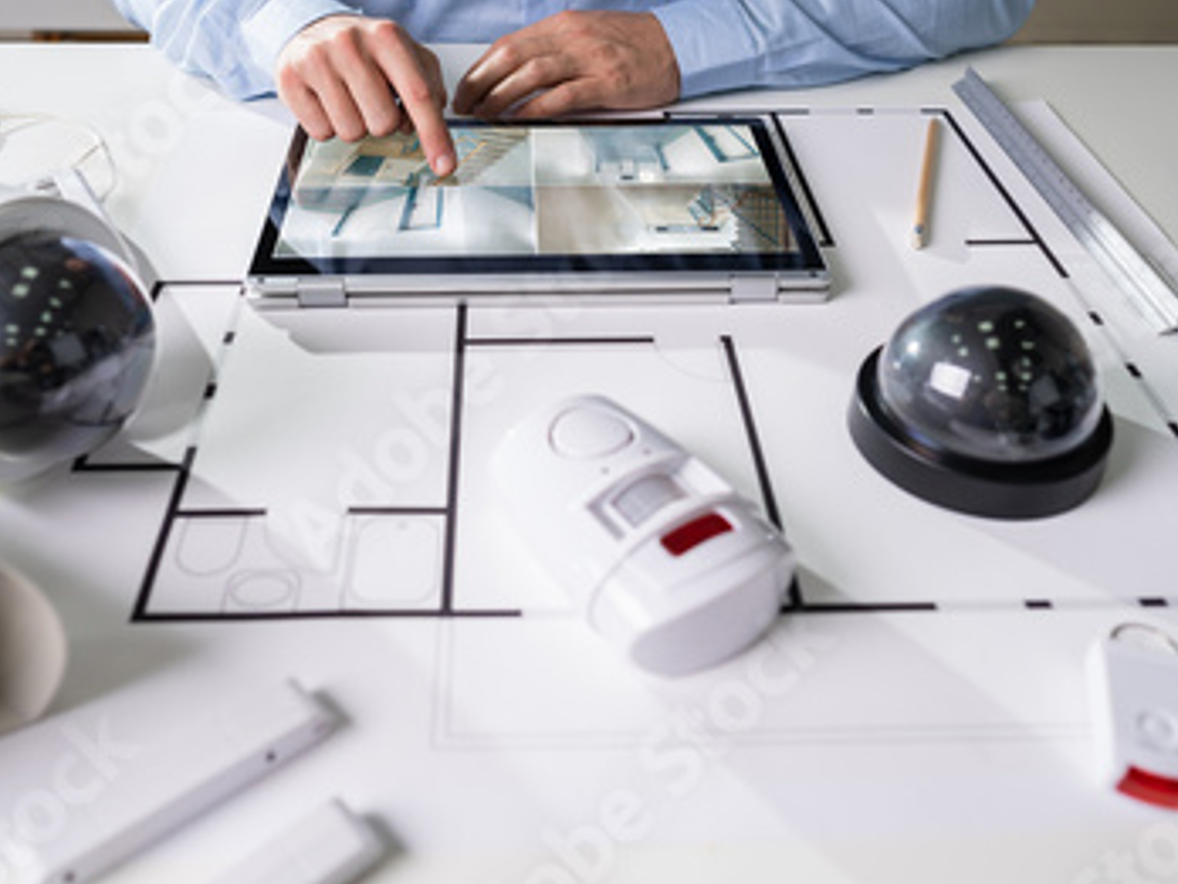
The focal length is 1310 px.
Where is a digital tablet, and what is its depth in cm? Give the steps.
Location: (543, 218)
Edge pixels: (265, 225), (807, 211)
Apparent size = sqrt((807 - 265)^2 + (225 - 211)^2) = 542 px
True size ≈ 30.1 cm
Depth = focal length * true size / apparent size = 1310 * 30.1 / 542 = 72.8 cm
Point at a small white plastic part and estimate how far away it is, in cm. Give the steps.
Location: (181, 790)
Edge pixels: (35, 882), (319, 702)
Apparent size = sqrt((319 - 35)^2 + (882 - 702)^2) = 336 px
True size ≈ 11.9 cm
Depth = focal length * true size / apparent size = 1310 * 11.9 / 336 = 46.4 cm
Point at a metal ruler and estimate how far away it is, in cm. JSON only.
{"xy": [1074, 208], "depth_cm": 76.5}
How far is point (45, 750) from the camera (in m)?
0.481
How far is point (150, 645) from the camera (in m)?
0.516
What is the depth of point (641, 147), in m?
0.783
